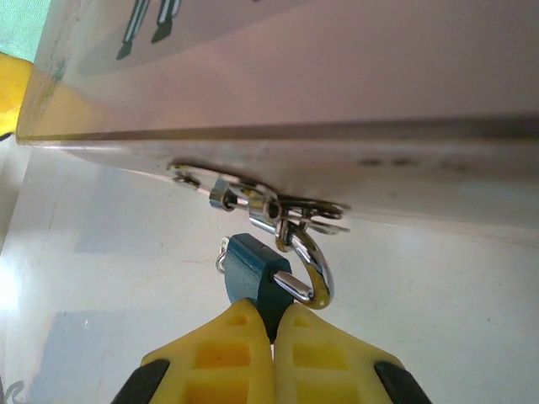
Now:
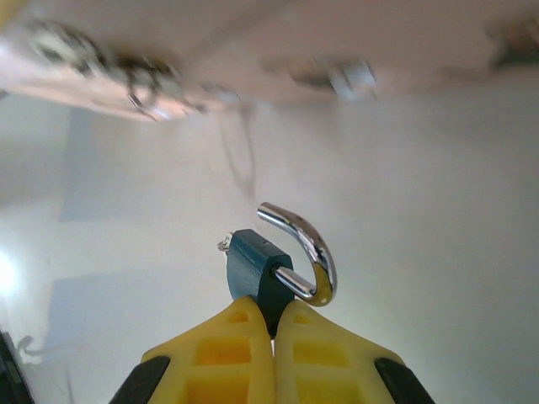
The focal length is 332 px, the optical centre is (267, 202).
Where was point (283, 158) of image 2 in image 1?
[417, 300]
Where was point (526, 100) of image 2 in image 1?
out of view
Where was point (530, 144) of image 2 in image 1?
out of view
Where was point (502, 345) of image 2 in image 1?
out of view
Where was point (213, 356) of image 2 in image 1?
moved
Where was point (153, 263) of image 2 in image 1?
hidden
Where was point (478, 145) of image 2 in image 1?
out of view
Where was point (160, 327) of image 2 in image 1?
out of view
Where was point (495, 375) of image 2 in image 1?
out of view
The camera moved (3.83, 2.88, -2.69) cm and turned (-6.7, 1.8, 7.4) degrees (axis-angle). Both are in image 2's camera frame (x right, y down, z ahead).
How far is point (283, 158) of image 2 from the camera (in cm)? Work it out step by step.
In image 1: (417, 300)
Lens distortion: small
Without the rotation = (417, 300) rotated by (6.7, -1.8, -7.4) degrees = (410, 240)
Shift in x = 410 - 283 = 127 px
Pixels from centre = 410 - 267 = 143 px
Depth = (focal length × move right - pixels from centre × move ahead) / shift = (332 × 3.83 - 143 × (-2.69)) / 127 = (1271.56 - (-384.67)) / 127 = 1656.23 / 127 = 13.0 cm
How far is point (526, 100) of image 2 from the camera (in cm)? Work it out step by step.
In image 1: out of view, so can't triangulate
Estimated depth ≈ 7.9 cm
